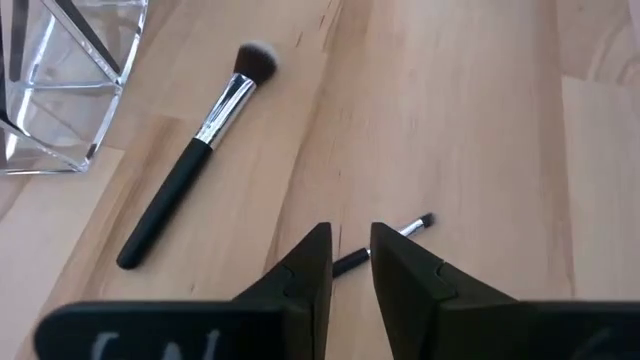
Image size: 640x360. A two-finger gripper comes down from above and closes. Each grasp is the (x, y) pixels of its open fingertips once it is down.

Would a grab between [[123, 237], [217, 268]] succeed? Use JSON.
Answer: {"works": false, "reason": "off_balance"}

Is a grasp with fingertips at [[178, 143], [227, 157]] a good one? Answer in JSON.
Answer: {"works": true}

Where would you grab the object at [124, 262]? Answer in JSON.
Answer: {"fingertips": [[172, 117], [251, 160]]}

